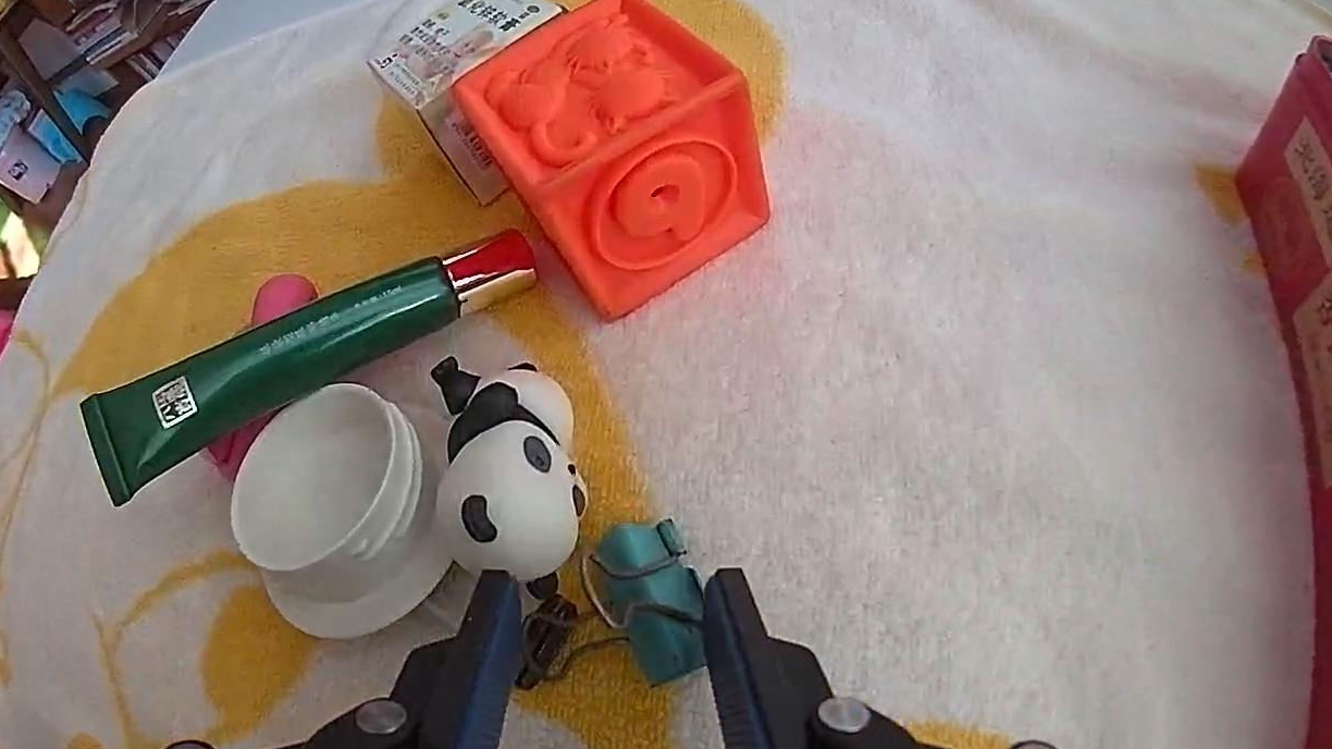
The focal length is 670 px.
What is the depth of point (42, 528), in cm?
21.7
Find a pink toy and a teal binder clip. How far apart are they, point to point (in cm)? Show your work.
Pink toy: at (280, 297), depth ≈ 16.7 cm
Teal binder clip: at (636, 577), depth ≈ 12.8 cm
Offset across the image ≈ 11.6 cm
Depth offset = 16.7 - 12.8 = 3.9 cm
Total distance = √(offset across the image² + depth offset²) = √(11.6² + 3.9²) = 12.2 cm
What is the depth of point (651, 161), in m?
0.131
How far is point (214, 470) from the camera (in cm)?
19.1
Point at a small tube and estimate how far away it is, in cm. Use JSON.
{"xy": [146, 425], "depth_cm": 13.2}
